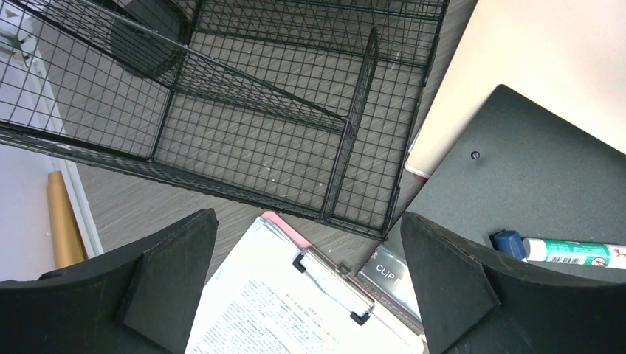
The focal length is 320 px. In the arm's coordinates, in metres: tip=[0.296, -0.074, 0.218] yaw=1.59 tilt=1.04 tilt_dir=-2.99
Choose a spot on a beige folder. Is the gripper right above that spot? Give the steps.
Beige folder: pixel (544, 47)
Where the gripper would land: (349, 223)
Offset right in the image ≈ 0.194 m
Offset up in the image ≈ 0.169 m
Image right, in the arm's axes = (cos(yaw), sin(yaw)) = (cos(1.59), sin(1.59)) = (-0.019, 1.000)
Image up, in the arm's axes = (-sin(yaw), cos(yaw)) = (-1.000, -0.019)
Move = offset right · image right + offset up · image up = 0.194 · (-0.019, 1.000) + 0.169 · (-1.000, -0.019) = (-0.173, 0.191) m
New position = tip + move = (0.296, -0.074) + (-0.173, 0.191) = (0.123, 0.117) m
Length of the move = √((-0.173)² + 0.191²) = 0.258 m
Lined up (within 0.02 m)? 0.258 ≥ 0.02, so no
